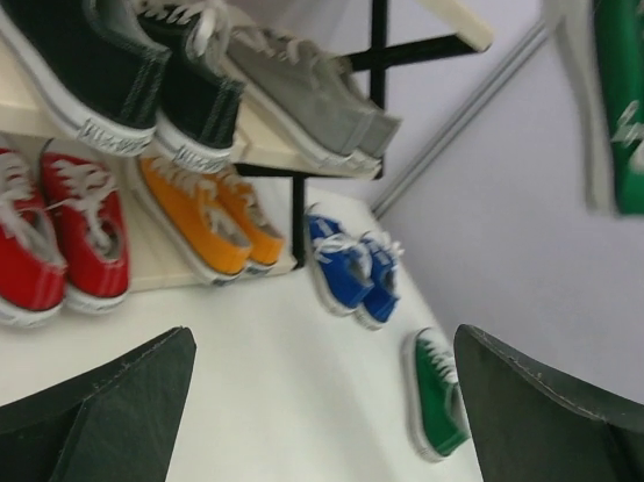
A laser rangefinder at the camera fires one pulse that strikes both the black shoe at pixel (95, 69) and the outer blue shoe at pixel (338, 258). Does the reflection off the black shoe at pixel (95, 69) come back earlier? Yes
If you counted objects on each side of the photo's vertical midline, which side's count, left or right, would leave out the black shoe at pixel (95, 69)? Right
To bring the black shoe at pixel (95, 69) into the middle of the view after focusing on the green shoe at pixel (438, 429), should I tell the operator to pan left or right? Left
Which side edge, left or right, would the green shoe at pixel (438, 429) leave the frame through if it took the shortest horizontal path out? Right
